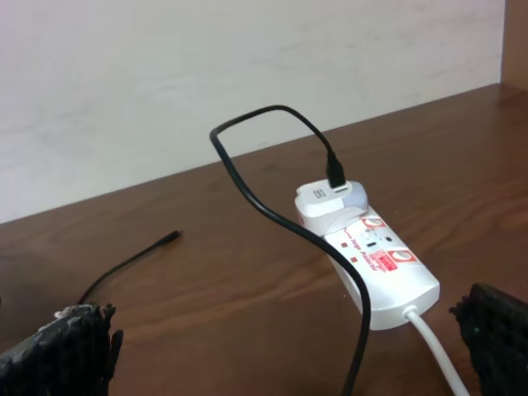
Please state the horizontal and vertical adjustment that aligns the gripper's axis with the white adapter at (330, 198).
5.4 cm right; 7.3 cm down
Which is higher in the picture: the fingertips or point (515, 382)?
The fingertips
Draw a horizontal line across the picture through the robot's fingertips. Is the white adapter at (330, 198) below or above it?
Above
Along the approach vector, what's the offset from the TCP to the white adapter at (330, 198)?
Around 24.0 cm
